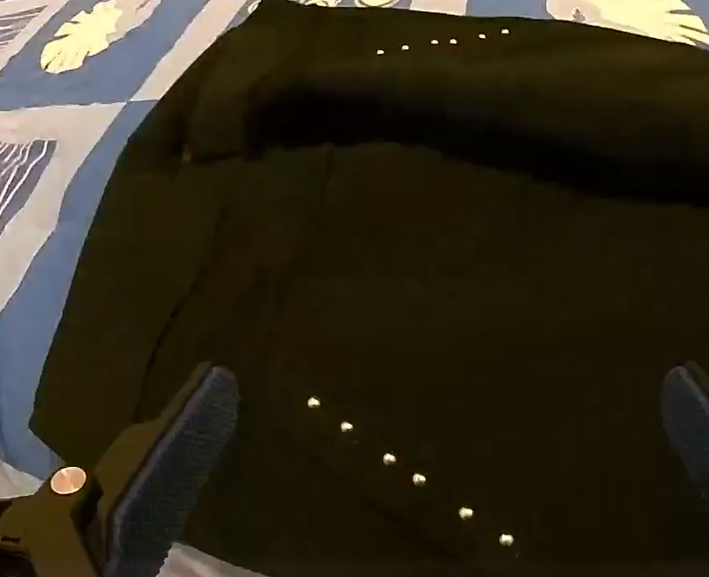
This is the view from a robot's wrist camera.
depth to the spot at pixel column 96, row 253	23cm
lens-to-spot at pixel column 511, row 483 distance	16cm
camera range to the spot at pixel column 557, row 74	23cm
